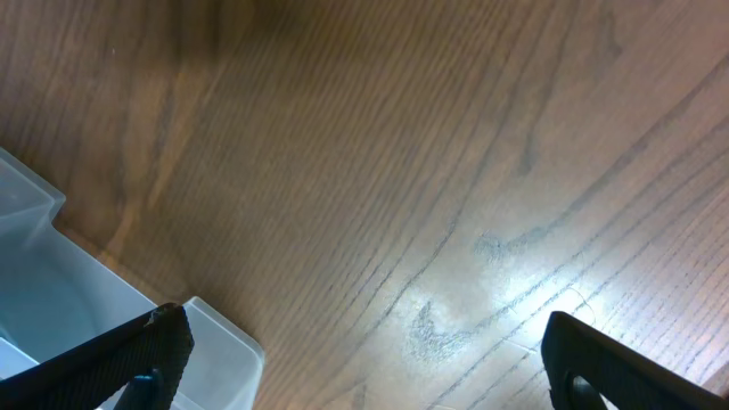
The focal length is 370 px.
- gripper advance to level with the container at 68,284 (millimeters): 125
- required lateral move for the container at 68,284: left
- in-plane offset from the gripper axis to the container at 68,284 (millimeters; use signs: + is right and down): [-194, 78]
